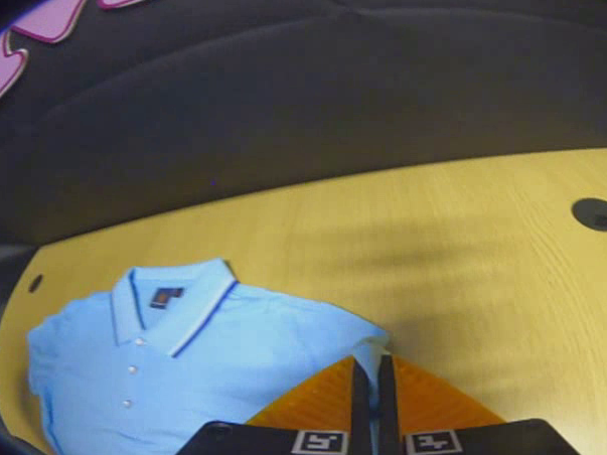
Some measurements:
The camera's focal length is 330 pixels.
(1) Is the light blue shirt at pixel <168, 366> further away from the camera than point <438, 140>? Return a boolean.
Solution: False
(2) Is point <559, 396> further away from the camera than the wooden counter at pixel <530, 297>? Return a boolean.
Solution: False
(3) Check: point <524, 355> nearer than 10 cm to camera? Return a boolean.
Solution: False
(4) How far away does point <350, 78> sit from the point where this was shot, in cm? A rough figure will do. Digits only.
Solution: 27
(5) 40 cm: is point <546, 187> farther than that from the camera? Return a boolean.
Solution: False
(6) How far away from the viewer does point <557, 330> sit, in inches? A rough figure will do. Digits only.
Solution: 7
